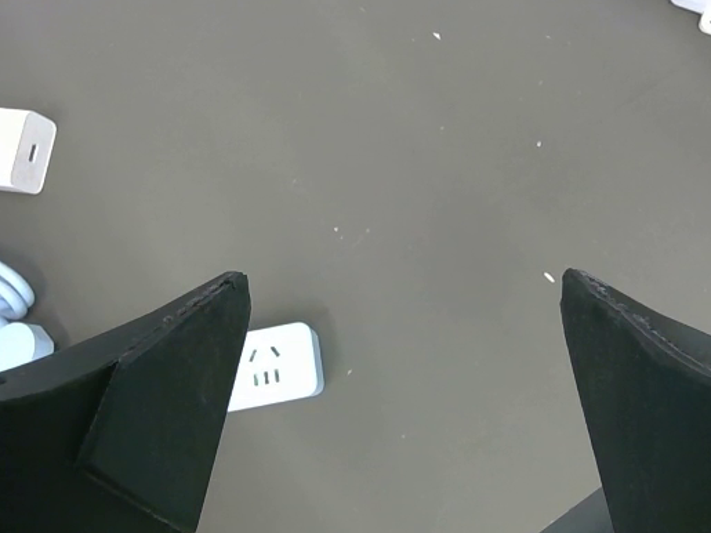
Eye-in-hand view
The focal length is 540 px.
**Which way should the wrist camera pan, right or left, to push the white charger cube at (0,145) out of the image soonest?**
right

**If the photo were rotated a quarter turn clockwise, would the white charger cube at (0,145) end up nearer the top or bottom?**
top

